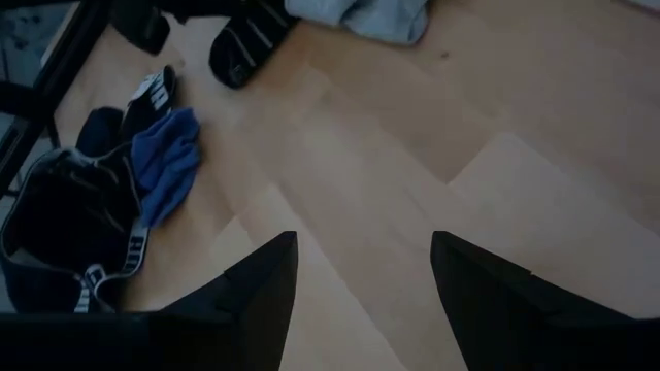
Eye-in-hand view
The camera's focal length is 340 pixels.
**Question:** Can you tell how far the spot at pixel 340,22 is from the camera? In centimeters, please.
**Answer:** 24.7 cm

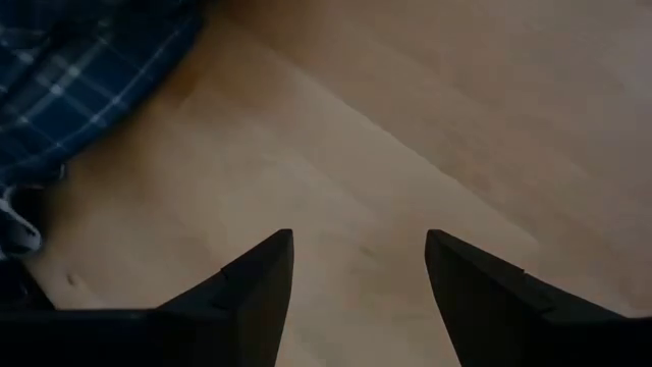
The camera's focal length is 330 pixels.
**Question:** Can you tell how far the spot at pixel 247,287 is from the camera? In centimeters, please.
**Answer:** 6.6 cm

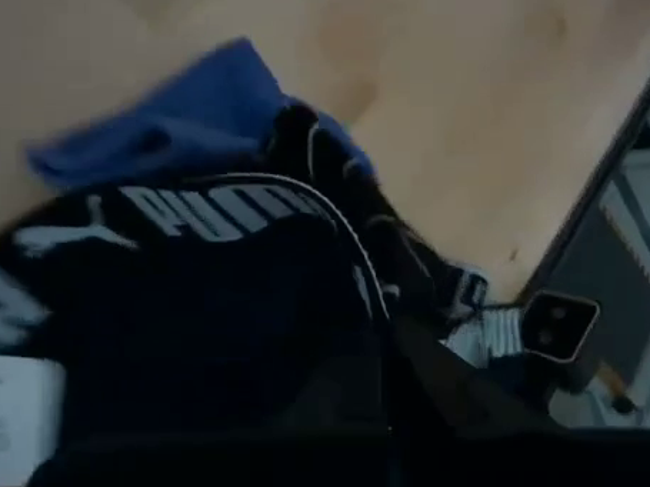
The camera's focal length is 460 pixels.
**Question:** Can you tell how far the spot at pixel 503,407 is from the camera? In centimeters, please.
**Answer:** 6.1 cm

